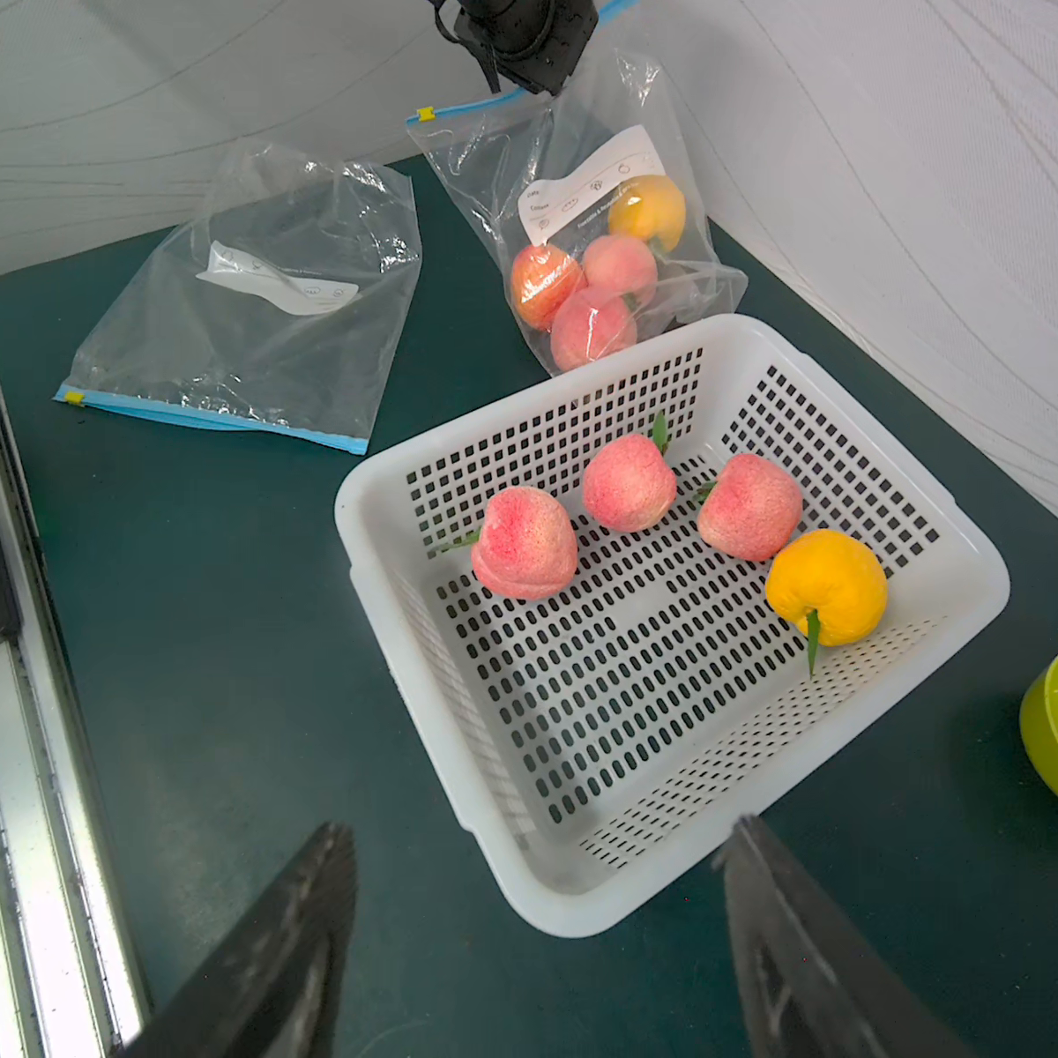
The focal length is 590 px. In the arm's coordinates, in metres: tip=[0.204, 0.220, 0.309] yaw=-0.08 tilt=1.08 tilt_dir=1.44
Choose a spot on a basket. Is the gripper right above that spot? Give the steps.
Basket: pixel (559, 904)
Going straight down, the gripper lands at: (489, 933)
Offset right in the image ≈ 0.029 m
Offset up in the image ≈ 0.007 m
Image right, in the arm's axes = (cos(yaw), sin(yaw)) = (cos(-0.08), sin(-0.08)) = (0.997, -0.080)
Image up, in the arm's axes = (-sin(yaw), cos(yaw)) = (0.080, 0.997)
Move = offset right × image right + offset up × image up = 0.029 × (0.997, -0.080) + 0.007 × (0.080, 0.997) = (0.029, 0.005) m
New position = tip + move = (0.204, 0.220) + (0.029, 0.005) = (0.233, 0.225) m
Length of the move = √(0.029² + 0.005²) = 0.029 m
Lined up (within 0.02 m)? 0.029 ≥ 0.02, so no
